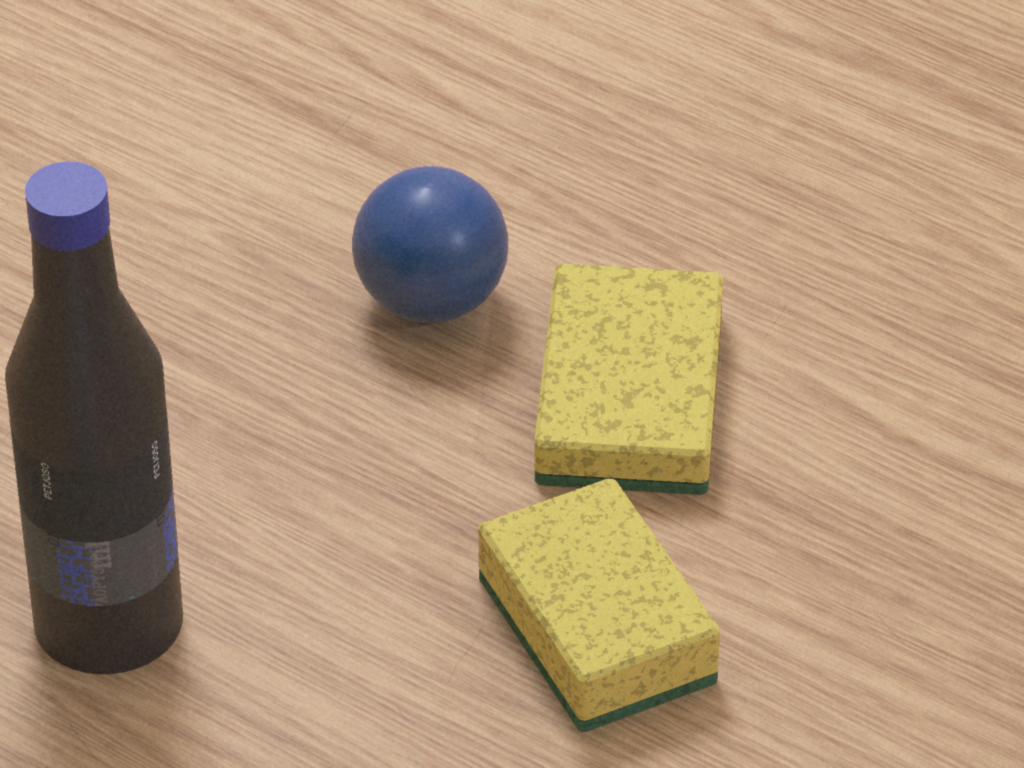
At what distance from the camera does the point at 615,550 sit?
69.41 inches

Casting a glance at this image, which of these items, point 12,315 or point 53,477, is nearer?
point 53,477

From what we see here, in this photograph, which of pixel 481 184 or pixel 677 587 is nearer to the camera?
pixel 677 587

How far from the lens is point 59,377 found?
1656 millimetres

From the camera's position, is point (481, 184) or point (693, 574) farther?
point (481, 184)

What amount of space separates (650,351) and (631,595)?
0.479 feet

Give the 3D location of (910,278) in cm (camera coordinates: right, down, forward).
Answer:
(17.2, -4.6, 192.3)

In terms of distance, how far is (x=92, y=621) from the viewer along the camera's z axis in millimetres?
1738

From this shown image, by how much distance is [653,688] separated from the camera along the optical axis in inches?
68.39

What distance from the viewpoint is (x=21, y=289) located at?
1.920m

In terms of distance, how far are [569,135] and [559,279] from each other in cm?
12.5

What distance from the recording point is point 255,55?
6.665 ft

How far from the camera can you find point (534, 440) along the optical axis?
1.820 m

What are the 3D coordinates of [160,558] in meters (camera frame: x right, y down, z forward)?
(-0.137, 0.068, 1.732)

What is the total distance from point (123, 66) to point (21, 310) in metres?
0.165

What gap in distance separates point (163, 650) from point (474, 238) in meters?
0.229

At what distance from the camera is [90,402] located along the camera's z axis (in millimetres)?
1660

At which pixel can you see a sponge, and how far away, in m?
(629,379), 1.842 m
